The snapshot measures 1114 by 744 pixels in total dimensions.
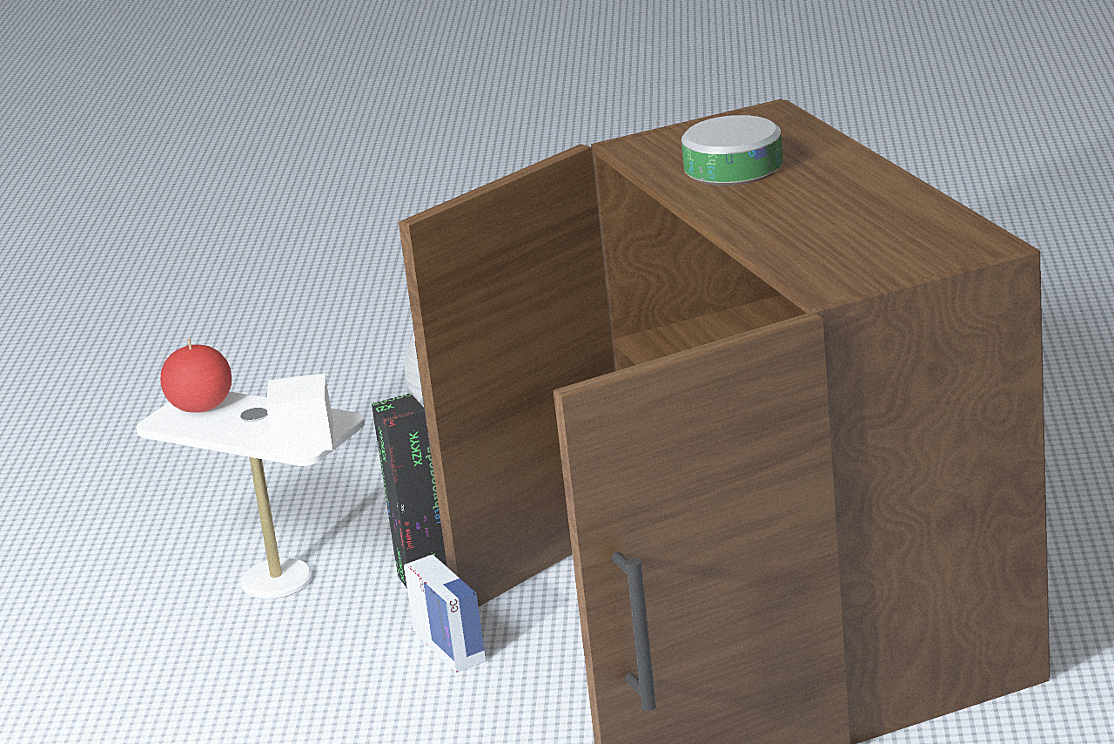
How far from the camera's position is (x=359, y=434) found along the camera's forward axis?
261.9 cm

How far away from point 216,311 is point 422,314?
88.7 centimetres

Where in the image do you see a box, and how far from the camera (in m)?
[445,612], 2.148 m

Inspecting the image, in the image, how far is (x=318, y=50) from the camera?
3.869m

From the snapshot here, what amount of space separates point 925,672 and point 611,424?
0.400 m

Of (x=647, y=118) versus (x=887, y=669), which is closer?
(x=887, y=669)

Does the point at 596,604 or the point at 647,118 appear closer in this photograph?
the point at 596,604

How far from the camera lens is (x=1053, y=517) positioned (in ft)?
7.562

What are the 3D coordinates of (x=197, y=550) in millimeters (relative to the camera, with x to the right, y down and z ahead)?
(-352, 174, 2423)

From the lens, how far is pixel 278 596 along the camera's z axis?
2.318m

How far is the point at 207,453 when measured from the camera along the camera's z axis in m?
2.615

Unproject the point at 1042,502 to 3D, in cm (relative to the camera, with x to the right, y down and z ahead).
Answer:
(39.0, 10.5, 198.7)

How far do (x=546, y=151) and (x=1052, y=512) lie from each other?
1215mm

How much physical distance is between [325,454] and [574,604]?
0.874 feet

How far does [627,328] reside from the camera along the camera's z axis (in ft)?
7.529

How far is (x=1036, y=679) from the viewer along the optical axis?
2.054m

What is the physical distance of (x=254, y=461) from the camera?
2288 millimetres

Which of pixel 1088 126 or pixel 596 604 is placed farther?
pixel 1088 126

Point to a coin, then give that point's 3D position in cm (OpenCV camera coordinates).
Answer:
[253, 415], at (-28.0, 4.0, 228.3)
